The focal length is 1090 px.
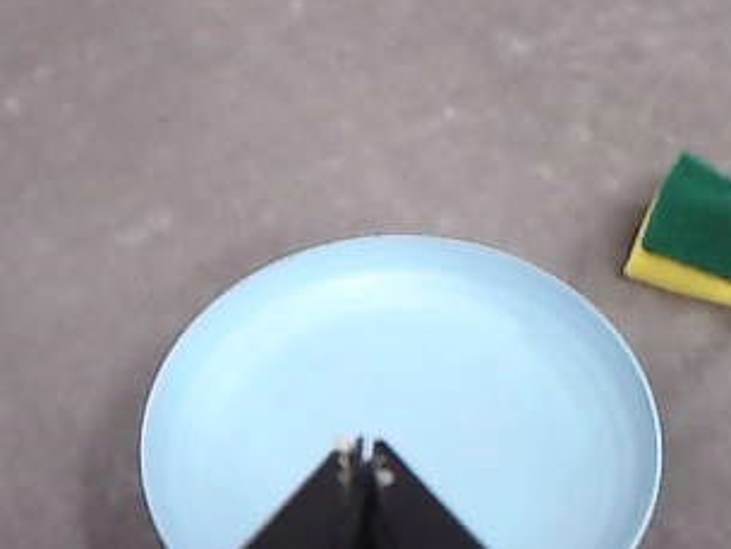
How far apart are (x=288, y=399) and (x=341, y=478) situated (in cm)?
34.4

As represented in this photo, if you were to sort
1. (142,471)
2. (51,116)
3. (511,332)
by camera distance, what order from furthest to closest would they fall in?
(51,116) → (511,332) → (142,471)

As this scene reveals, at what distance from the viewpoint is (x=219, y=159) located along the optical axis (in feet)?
1.89

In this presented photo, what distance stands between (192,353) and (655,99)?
0.30 m

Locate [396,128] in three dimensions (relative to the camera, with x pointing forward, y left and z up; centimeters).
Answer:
(58.9, -1.7, 8.0)

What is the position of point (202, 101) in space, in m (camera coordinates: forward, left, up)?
(0.611, 0.092, 0.097)

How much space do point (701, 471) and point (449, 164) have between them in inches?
8.25

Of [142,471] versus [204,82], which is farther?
[204,82]

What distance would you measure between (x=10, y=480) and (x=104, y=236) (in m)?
0.14

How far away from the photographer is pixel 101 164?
0.58 metres

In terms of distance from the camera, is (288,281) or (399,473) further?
(288,281)

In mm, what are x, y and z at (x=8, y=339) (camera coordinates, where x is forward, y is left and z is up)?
(495, 162, -29)

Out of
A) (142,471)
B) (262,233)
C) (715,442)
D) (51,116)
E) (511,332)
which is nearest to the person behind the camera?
(142,471)

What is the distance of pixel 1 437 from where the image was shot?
1.499 feet

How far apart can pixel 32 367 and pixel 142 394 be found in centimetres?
5.3

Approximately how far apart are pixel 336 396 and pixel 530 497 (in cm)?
9.1

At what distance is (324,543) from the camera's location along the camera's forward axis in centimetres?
10.2

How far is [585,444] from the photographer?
1.431 feet

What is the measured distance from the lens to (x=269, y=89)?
61.6cm

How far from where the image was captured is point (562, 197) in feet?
1.80

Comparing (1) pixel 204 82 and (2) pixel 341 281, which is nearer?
(2) pixel 341 281

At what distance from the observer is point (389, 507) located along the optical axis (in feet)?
0.36

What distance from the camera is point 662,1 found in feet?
2.18
